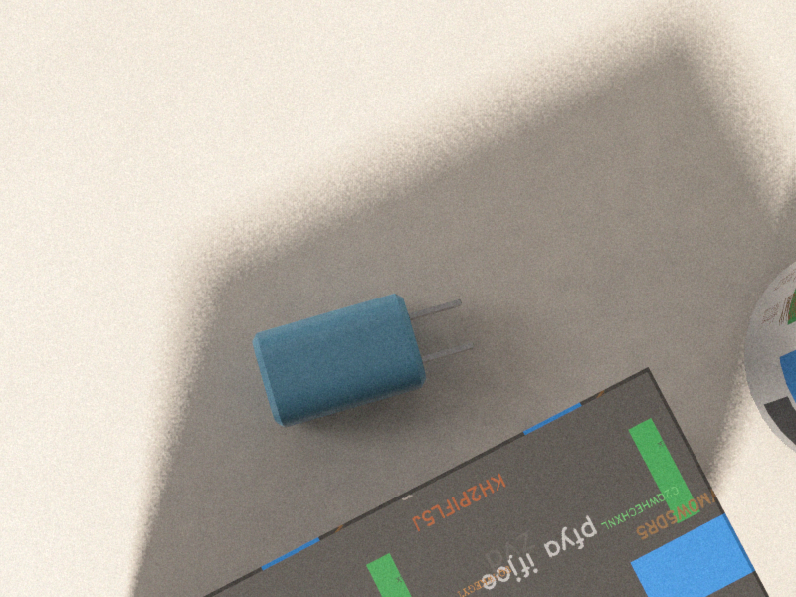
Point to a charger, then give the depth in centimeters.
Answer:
(343, 358), 61.2 centimeters

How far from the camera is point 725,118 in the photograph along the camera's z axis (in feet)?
2.12

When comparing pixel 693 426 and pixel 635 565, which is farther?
pixel 693 426

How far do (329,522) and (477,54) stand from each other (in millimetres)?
143

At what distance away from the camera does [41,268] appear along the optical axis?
0.64 meters

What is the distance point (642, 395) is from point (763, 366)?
0.611ft

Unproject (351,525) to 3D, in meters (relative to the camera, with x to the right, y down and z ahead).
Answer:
(-0.009, 0.043, 0.422)

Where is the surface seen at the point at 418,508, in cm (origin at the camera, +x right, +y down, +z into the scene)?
(0.4, 4.0, 42.3)

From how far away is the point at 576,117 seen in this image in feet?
2.12

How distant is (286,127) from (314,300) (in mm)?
51

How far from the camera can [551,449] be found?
0.42 metres

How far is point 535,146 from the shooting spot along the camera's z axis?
0.65m

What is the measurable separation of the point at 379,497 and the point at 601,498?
21.8 centimetres

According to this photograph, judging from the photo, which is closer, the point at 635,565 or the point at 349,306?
the point at 635,565

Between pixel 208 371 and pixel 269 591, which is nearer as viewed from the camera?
pixel 269 591

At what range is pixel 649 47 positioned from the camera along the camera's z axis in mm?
649

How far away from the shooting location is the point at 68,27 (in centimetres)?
64.9

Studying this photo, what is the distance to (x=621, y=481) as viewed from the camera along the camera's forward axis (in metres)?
0.42
